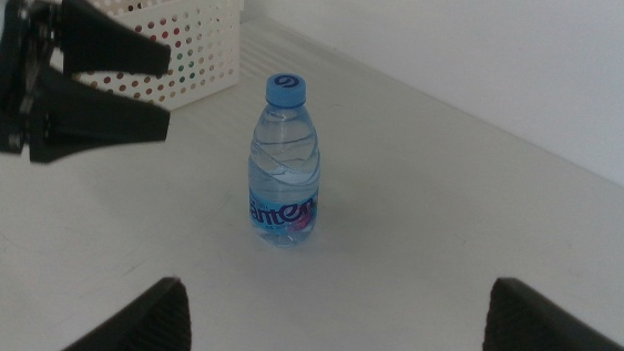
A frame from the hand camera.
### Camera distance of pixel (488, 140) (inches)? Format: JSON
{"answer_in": 24.6}

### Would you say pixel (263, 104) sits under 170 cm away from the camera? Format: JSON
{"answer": true}

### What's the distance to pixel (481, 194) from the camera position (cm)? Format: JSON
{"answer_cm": 54.4}

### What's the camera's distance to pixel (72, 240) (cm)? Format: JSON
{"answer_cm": 47.3}

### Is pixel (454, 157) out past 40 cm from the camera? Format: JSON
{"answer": true}

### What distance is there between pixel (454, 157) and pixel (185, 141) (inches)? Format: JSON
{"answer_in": 12.7}

